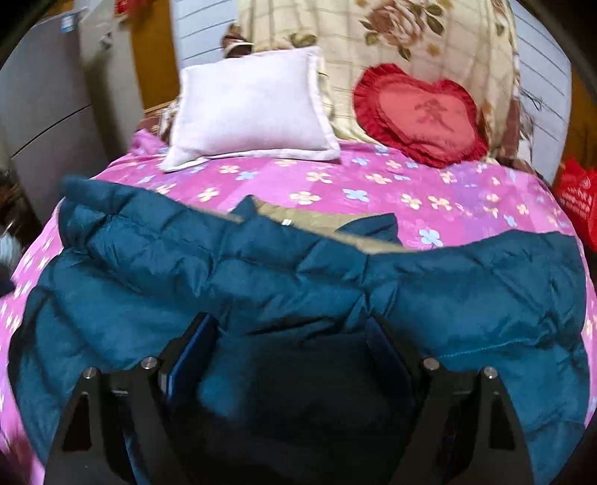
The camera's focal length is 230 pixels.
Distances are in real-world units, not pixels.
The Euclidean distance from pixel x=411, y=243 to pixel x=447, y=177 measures 35.4 cm.
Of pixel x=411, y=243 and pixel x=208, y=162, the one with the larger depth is pixel x=208, y=162.
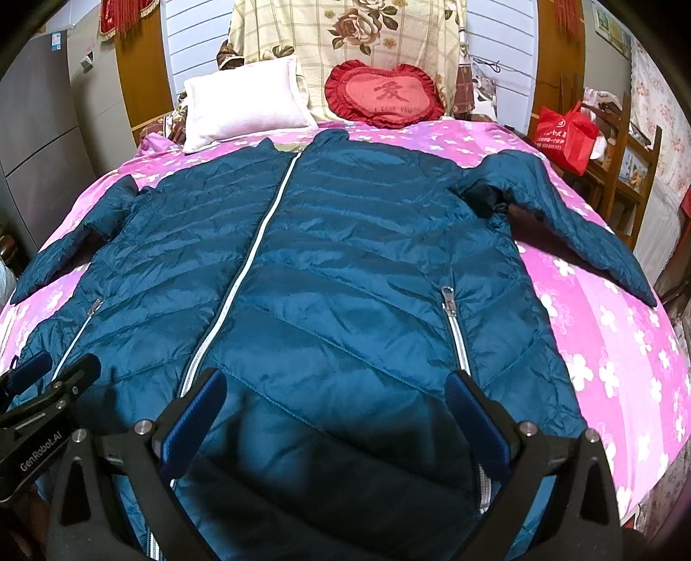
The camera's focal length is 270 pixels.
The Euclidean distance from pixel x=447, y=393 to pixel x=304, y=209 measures 24.5 cm.
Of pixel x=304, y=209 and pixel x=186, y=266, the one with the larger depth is pixel x=304, y=209.
